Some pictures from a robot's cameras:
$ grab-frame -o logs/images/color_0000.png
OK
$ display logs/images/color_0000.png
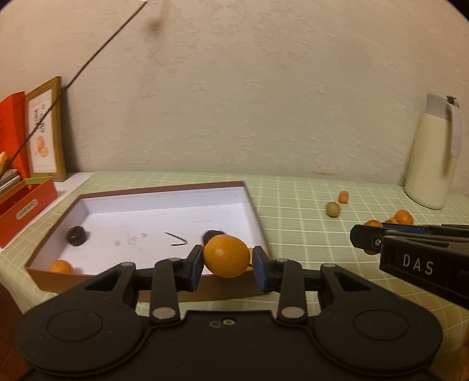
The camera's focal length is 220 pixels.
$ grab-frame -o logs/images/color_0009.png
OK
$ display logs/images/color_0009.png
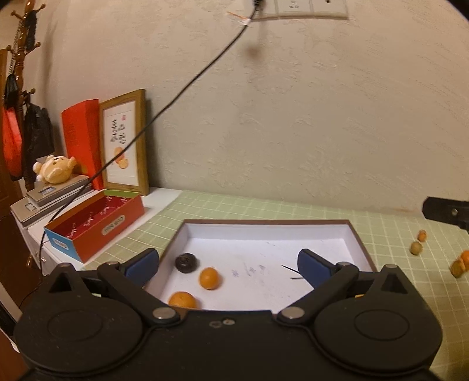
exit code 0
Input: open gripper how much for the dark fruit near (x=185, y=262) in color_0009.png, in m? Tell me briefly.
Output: roughly 0.039 m
